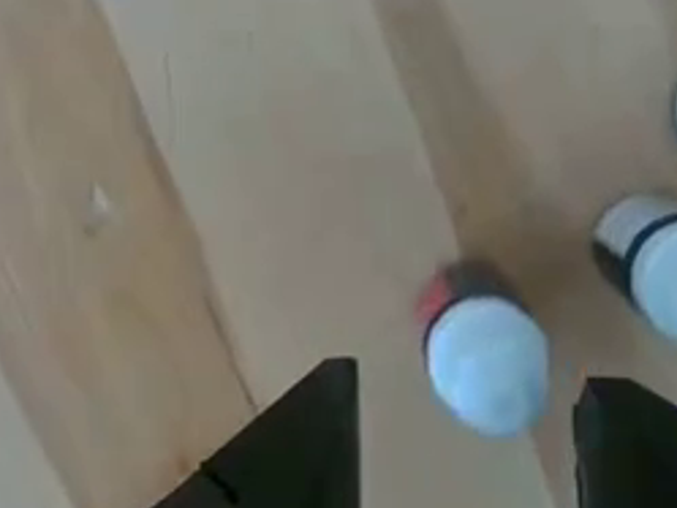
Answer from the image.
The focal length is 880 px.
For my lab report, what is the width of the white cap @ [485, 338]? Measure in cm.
1.7 cm

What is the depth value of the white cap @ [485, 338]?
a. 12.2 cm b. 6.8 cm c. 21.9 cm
a

